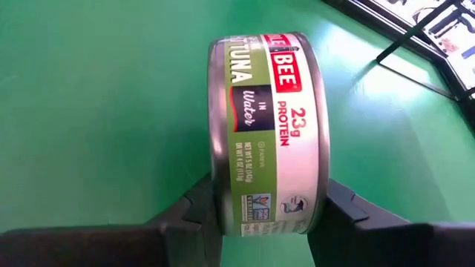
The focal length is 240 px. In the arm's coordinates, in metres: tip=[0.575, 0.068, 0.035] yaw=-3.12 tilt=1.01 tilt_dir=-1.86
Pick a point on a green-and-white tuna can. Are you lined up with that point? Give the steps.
Green-and-white tuna can: pixel (267, 126)
Where the gripper would land if it went straight down: (231, 198)
Offset right in the image ≈ -0.024 m, ignoring height (the point only appears right of the landing spot because of the viewpoint)
Offset up in the image ≈ -0.006 m, ignoring height (the point only appears above the landing spot because of the viewpoint)
Image right, in the arm's axes = (cos(yaw), sin(yaw)) = (cos(-3.12), sin(-3.12)) = (-1.000, -0.022)
Image up, in the arm's axes = (-sin(yaw), cos(yaw)) = (0.022, -1.000)
Move = offset right × image right + offset up × image up = -0.024 × (-1.000, -0.022) + (-0.006) × (0.022, -1.000) = (0.024, 0.007) m
Goal = tip + move = (0.575, 0.068) + (0.024, 0.007) = (0.599, 0.075) m
Length of the move = √(0.024² + 0.007²) = 0.025 m
Lined up (within 0.02 m)? 0.025 ≥ 0.02, so no
